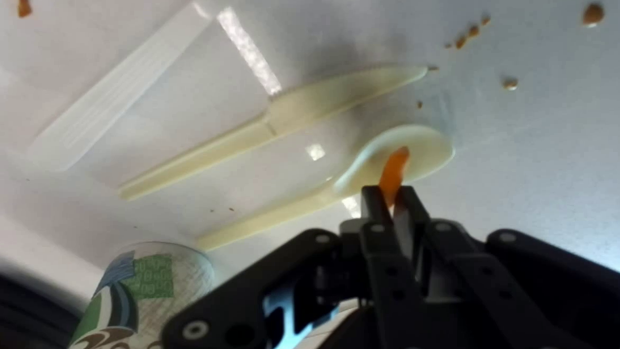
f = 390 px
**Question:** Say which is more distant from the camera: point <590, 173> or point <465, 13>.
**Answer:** Point <590, 173>.

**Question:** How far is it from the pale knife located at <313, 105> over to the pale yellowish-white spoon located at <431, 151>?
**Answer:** 6.2 centimeters.

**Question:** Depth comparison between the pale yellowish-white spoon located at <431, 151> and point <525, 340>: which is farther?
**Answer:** The pale yellowish-white spoon located at <431, 151>.

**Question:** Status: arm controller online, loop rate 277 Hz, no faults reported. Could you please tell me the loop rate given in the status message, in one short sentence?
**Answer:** The loop rate is 277 Hz.

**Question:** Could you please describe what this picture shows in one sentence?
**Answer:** A black gripper reaches over a pale, shiny surface with cream-coloured and whitish utensils, a patterned cup and some small brown bits scattered about.

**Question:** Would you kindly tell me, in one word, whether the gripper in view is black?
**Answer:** Yes

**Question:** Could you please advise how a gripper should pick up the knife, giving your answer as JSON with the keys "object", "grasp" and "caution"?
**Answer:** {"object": "knife", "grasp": "close the jaws across the narrow width of the handle", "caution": "use light force, as it is thin and may bend or slip"}

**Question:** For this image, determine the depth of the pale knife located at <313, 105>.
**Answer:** 15.7 centimeters.

